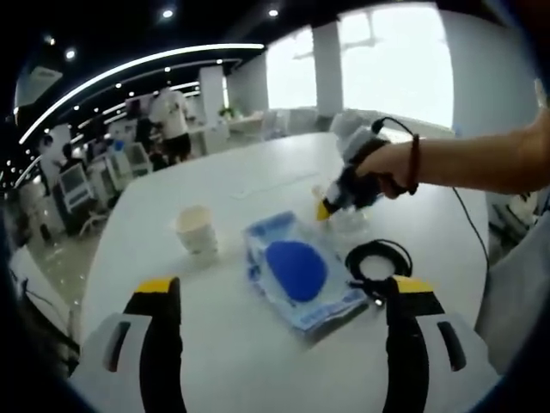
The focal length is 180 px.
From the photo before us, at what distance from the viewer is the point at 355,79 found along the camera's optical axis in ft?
6.983

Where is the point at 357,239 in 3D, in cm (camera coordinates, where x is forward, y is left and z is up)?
(30.9, -13.7, -6.9)

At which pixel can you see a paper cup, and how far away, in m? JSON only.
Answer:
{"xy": [198, 230], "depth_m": 0.240}

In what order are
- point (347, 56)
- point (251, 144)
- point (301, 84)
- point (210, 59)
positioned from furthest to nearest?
1. point (210, 59)
2. point (301, 84)
3. point (347, 56)
4. point (251, 144)

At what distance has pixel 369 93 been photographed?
6.734 ft

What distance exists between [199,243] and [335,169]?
505mm

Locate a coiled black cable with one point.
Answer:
(378, 260)

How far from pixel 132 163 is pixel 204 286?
248.6 centimetres

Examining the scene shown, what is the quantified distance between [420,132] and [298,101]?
8.245 feet

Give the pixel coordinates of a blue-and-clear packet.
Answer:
[296,274]

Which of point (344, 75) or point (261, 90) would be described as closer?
point (344, 75)

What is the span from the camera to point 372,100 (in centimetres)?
207.5

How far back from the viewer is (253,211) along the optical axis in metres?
0.416

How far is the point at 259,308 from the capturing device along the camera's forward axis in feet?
0.685

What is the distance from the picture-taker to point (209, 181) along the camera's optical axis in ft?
1.939

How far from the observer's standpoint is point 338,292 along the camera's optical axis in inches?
8.42

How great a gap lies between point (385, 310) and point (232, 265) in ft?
0.793

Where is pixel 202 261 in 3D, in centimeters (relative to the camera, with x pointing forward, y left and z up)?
(27.6, 13.4, -10.0)

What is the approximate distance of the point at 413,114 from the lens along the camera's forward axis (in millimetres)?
1661

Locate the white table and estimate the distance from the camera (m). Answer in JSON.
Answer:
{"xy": [215, 185], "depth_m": 0.560}

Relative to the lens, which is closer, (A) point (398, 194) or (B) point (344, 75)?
(A) point (398, 194)
